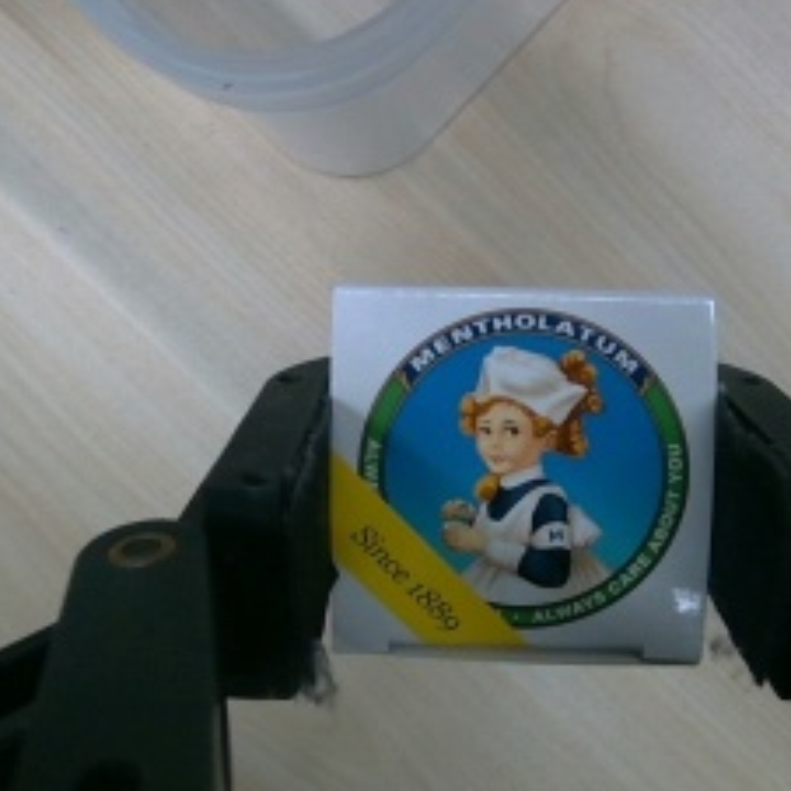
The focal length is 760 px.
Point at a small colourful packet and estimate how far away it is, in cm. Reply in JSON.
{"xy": [523, 421], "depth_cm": 8.8}
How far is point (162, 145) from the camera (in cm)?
21.0
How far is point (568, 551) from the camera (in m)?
0.088
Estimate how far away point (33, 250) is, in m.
0.213
